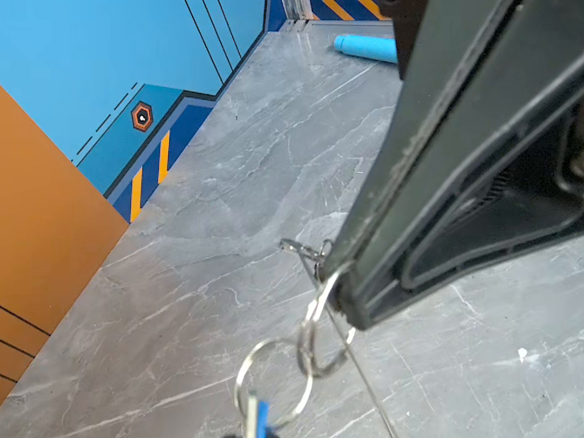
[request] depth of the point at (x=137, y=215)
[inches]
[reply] Roughly 27.3 inches from the viewpoint.
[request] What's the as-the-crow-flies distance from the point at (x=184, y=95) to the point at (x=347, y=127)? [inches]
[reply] It comes to 11.7 inches.
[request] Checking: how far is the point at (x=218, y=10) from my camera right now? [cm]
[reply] The point at (x=218, y=10) sits about 75.9 centimeters away.
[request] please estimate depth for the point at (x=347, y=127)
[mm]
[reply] The point at (x=347, y=127) sits about 678 millimeters away.
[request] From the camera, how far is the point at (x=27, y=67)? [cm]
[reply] It's about 49.2 centimeters away.
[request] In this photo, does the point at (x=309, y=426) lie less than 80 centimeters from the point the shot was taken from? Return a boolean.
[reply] True
